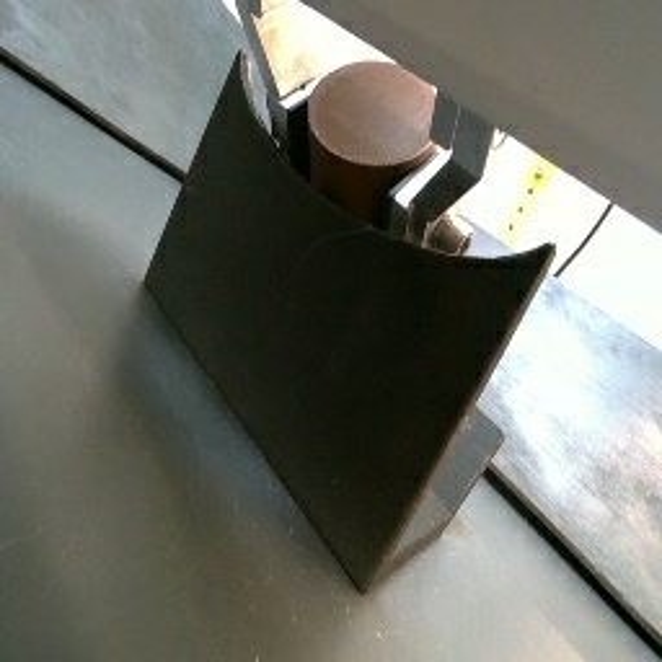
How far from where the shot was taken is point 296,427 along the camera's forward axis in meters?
0.115

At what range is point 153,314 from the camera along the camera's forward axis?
143 millimetres

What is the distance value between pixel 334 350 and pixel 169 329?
2.55 inches

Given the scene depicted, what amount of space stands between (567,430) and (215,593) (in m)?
0.315

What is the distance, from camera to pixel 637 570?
254 millimetres

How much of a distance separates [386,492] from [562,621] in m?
0.129

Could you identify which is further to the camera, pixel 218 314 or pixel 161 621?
pixel 218 314

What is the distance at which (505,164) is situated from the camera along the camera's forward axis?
1.792 feet

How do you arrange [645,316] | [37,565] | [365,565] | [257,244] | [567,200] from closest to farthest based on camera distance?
[37,565] → [365,565] → [257,244] → [645,316] → [567,200]

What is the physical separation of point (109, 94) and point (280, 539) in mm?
377

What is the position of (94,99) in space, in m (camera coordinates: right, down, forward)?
(-0.198, -0.153, 0.348)

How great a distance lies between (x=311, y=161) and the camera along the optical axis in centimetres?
12.6

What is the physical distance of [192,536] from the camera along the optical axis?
7.8 cm

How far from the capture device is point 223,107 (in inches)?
5.80

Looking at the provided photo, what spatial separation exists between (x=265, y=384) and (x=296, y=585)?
1.91 inches

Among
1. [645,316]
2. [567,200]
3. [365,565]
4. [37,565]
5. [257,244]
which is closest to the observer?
[37,565]

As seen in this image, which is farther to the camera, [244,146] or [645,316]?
[645,316]

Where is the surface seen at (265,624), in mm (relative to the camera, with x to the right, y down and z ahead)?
(-10, 39, 73)

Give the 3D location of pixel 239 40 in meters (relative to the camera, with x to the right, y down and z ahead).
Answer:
(-0.111, -0.291, 0.530)

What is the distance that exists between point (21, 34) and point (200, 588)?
0.370 m

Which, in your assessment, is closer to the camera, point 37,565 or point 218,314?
point 37,565

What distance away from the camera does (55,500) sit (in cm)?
6.4

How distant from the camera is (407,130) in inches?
4.75
